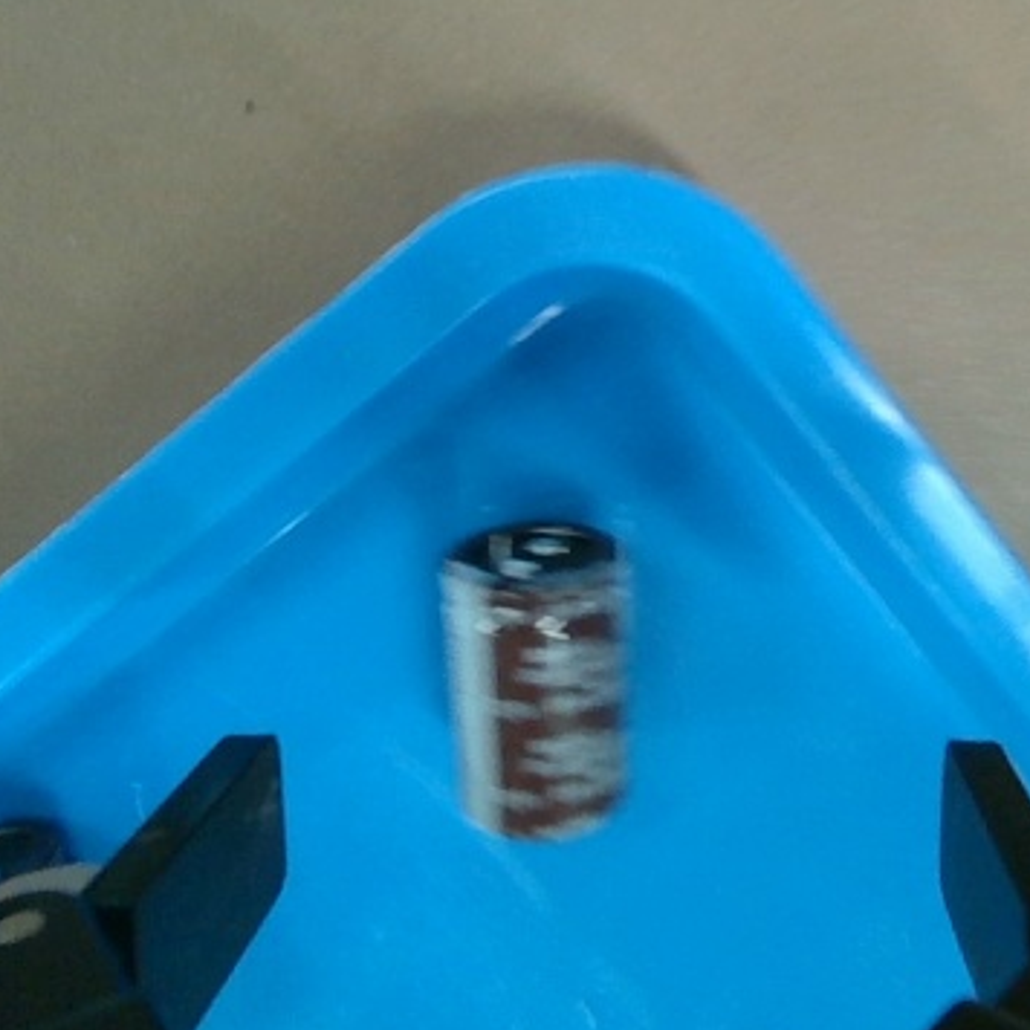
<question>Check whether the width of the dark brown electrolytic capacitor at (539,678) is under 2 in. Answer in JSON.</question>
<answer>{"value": true}</answer>
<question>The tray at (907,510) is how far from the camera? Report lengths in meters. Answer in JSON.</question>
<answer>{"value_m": 0.170}</answer>
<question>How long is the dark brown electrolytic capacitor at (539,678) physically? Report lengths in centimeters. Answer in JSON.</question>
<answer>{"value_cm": 5.3}</answer>
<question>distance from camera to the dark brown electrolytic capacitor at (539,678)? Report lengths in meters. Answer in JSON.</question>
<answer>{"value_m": 0.181}</answer>
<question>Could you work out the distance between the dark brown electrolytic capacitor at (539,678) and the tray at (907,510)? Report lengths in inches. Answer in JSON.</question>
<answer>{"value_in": 2.5}</answer>
